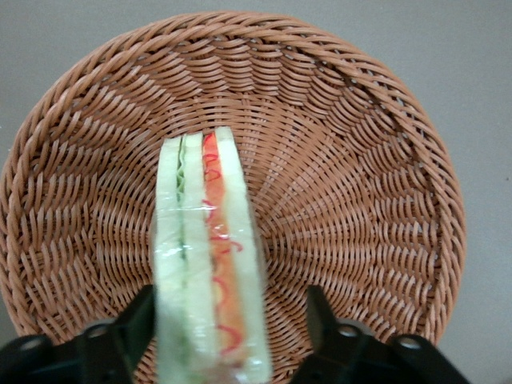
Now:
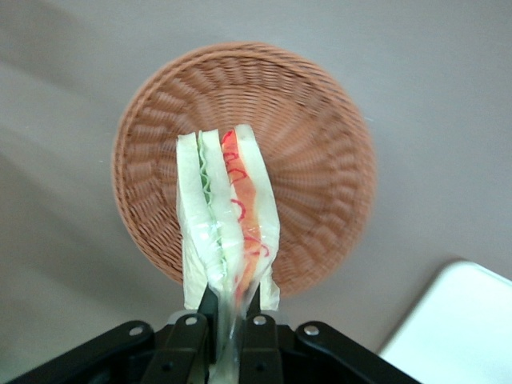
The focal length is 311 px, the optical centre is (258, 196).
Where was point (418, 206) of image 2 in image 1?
[489, 300]
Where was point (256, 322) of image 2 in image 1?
on the gripper
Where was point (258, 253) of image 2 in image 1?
moved
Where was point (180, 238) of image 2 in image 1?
hidden
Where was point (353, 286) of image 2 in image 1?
out of view
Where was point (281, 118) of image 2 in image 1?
[304, 153]
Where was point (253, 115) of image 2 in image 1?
[259, 144]
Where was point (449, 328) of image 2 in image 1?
out of view
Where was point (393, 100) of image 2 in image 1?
[470, 142]
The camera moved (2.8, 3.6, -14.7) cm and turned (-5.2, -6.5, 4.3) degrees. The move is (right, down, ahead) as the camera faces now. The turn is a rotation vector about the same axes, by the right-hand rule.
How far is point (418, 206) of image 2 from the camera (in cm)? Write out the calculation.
In image 1: (489, 300)
Lens distortion: small
Without the rotation = (489, 300) rotated by (5.2, 6.5, -4.3) degrees = (549, 258)
Parallax in x = 549 - 418 = 131 px
Pixels from centre = 549 - 258 = 291 px
Depth = (focal length × move right - pixels from centre × move ahead) / parallax = (311 × 2.8 - 291 × (-14.7)) / 131 = (870.8 - (-4277.7)) / 131 = 5148.5 / 131 = 39.3 cm
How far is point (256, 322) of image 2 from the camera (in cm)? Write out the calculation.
In image 1: it moves with the camera, so can't triangulate
Depth ≈ 11.5 cm
